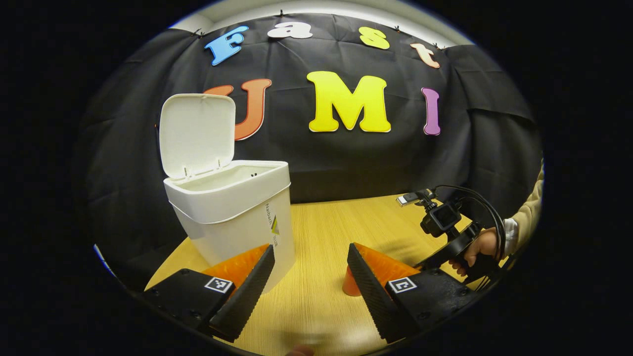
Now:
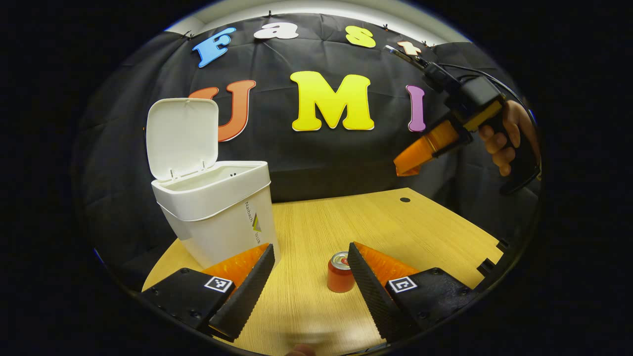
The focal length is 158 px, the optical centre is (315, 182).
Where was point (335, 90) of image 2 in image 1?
[352, 91]
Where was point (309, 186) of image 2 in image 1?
[325, 187]
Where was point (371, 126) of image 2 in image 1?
[387, 129]
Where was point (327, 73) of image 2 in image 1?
[343, 74]
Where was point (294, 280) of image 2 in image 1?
[308, 283]
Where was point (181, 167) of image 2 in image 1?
[196, 165]
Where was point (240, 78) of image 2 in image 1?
[255, 77]
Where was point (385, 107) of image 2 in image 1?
[402, 109]
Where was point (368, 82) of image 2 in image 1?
[384, 83]
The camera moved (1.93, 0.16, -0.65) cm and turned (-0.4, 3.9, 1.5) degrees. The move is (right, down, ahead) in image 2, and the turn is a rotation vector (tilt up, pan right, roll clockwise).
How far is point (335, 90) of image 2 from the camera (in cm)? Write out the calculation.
In image 1: (352, 91)
Lens distortion: too large to triangulate
Depth by eye ≈ 50.6 cm
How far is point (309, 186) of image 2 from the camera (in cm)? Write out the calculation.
In image 1: (325, 187)
Lens distortion: small
With the camera's turn undone = (325, 187) rotated by (0.4, -3.9, -1.5) degrees = (314, 186)
Parallax in x = 314 - 309 = 5 px, too small to triangulate
Depth by eye ≈ 63.2 cm
